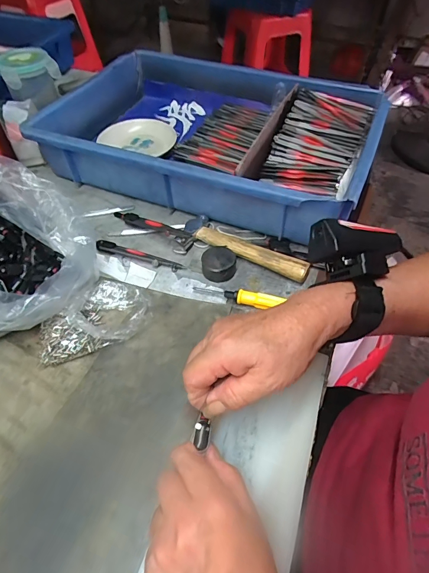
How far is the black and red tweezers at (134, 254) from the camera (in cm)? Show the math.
Edges: (96, 244), (184, 267)
Real size across the view ~ 10.7 cm
Size in pixels = sqrt((184 - 96)**2 + (267 - 244)**2) = 91 px
Focal length ~ 370 px
Depth = focal length * real size / size in pixels = 370 * 10.7 / 91 = 43.5 cm
